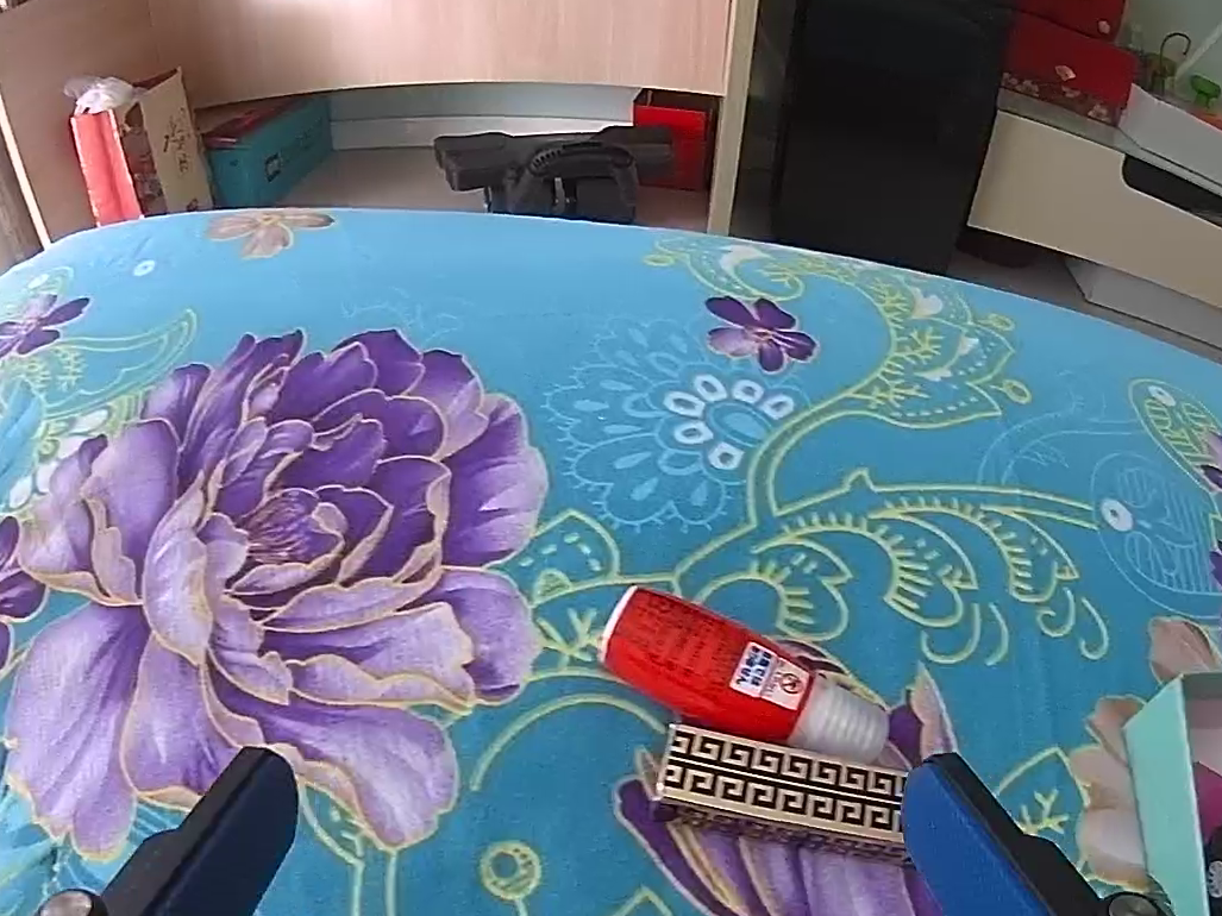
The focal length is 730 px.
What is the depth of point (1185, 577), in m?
0.208
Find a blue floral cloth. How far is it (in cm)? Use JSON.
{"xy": [249, 535], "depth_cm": 21.5}
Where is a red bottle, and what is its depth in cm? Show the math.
Location: (725, 672)
Opposite edges: (721, 731), (767, 639)
Size in the image = √((767 - 721)² + (731 - 639)²) = 103 px
Real size ≈ 2.5 cm
Depth = focal length × real size / size in the image = 730 × 2.5 / 103 = 17.7 cm
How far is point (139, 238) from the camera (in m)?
0.344
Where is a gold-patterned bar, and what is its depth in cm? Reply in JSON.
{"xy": [778, 779], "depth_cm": 15.9}
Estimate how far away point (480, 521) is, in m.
0.221
